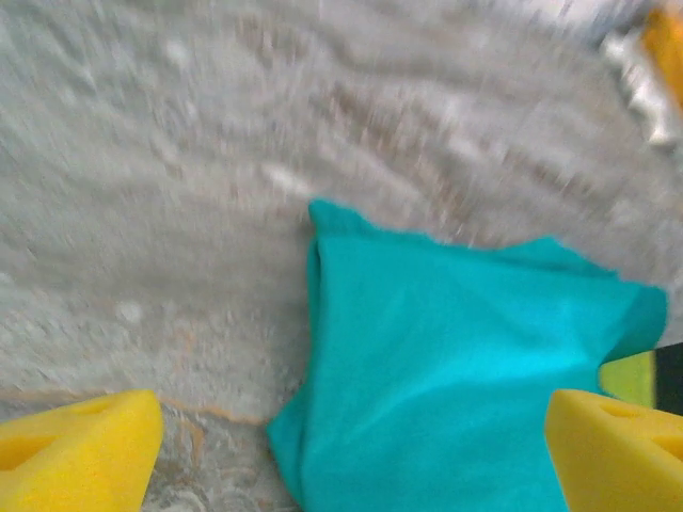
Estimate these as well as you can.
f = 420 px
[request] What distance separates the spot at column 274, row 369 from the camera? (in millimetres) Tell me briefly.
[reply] Estimated at 204 mm.
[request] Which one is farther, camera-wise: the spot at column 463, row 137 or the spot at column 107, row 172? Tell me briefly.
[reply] It would be the spot at column 463, row 137.
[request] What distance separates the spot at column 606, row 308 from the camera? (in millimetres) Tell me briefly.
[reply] That's 268 mm.
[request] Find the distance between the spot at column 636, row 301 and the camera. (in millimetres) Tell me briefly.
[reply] 274 mm, roughly.
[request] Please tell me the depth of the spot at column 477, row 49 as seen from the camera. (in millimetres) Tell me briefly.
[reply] The spot at column 477, row 49 sits about 397 mm away.
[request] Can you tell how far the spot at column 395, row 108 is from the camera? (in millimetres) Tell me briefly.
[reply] 317 mm or so.
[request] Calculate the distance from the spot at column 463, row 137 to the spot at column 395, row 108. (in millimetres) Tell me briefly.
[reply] It's about 61 mm.
